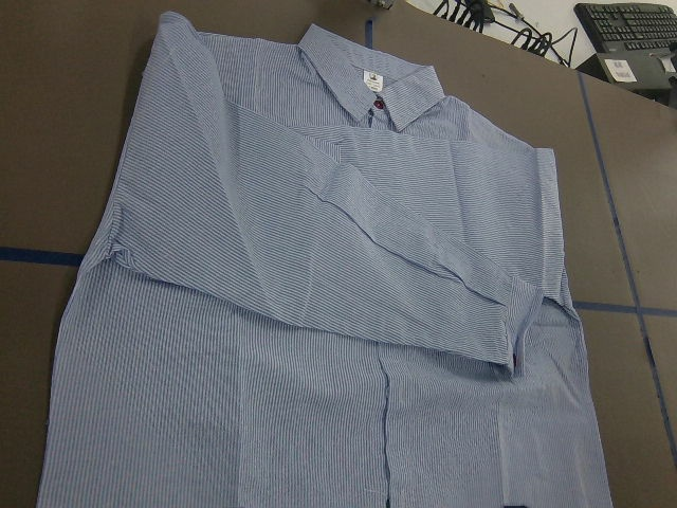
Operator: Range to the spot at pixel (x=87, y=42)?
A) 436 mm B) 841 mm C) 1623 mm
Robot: A)
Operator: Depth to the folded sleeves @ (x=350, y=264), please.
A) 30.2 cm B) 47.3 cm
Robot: B)
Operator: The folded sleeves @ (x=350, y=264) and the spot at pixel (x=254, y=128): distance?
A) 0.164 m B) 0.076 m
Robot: A)
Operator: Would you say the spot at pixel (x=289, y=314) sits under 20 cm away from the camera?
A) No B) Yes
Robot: A)
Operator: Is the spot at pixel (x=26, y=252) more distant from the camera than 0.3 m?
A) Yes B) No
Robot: A)
